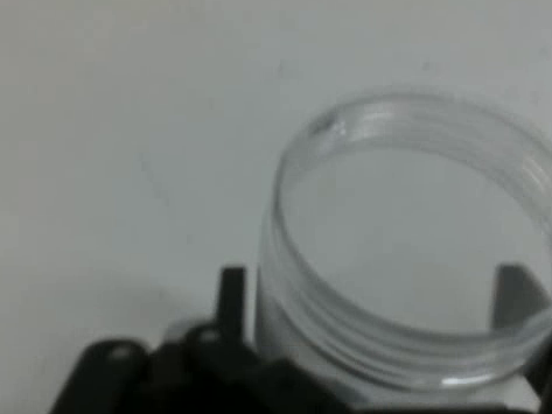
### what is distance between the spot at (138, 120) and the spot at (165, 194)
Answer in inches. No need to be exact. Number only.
2

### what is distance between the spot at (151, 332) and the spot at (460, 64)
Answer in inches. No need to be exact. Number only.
10

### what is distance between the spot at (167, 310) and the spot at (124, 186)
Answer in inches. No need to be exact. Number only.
3

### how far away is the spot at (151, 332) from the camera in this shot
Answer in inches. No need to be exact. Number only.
12

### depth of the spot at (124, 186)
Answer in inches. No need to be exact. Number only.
14

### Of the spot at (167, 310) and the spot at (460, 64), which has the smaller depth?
spot at (167, 310)

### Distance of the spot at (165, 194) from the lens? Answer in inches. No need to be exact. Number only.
14

